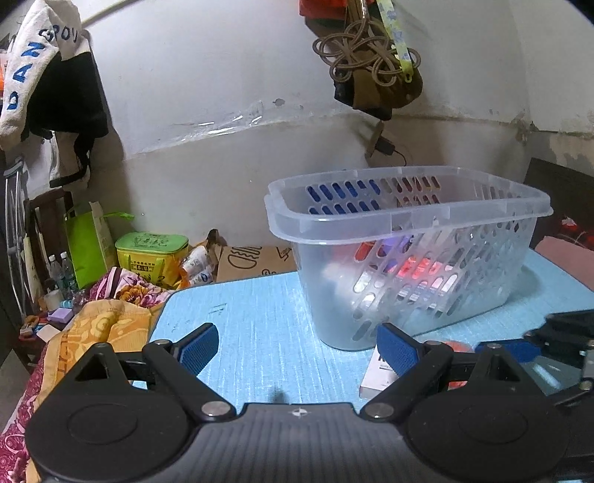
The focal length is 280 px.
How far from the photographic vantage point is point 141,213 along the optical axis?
950 millimetres

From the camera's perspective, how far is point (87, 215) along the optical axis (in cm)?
74.4

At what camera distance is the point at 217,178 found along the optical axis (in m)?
0.926

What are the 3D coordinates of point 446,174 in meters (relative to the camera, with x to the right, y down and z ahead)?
(0.211, -0.124, 0.333)

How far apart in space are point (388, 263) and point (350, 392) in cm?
10.1

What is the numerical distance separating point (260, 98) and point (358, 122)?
348 mm

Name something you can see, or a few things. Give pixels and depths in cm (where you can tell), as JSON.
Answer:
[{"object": "clear plastic basket", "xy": [408, 227]}, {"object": "flowered cloth", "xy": [123, 294], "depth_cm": 74.1}, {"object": "white wall", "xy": [208, 74], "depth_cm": 76.4}, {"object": "green bag", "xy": [89, 245], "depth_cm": 76.6}, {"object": "green tin", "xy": [152, 256], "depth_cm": 85.6}]

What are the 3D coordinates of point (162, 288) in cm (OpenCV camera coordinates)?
(-45.0, 8.8, 85.1)

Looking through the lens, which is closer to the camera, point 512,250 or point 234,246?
point 512,250

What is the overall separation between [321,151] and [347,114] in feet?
0.550

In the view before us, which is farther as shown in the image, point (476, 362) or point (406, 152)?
point (406, 152)

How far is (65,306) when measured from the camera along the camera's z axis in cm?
81.9

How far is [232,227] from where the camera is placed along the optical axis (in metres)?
1.007

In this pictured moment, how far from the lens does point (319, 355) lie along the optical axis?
9.18 inches

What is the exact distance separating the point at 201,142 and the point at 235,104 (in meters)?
0.178

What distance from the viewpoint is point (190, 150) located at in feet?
2.869

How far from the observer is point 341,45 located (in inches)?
23.34

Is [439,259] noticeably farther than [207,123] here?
No
